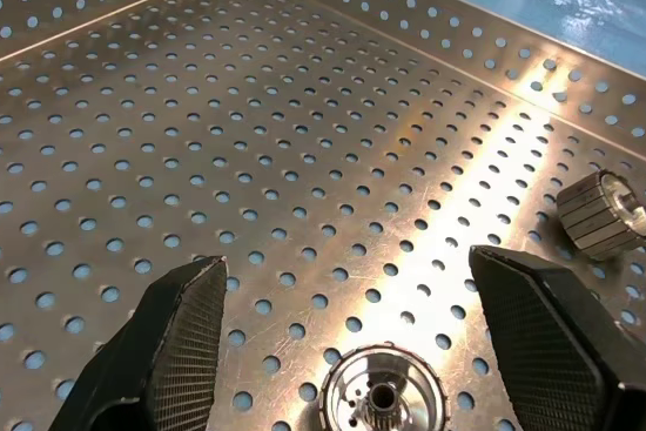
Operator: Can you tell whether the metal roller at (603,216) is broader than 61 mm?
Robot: No
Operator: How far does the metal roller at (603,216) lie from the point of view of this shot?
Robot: Approx. 213 mm
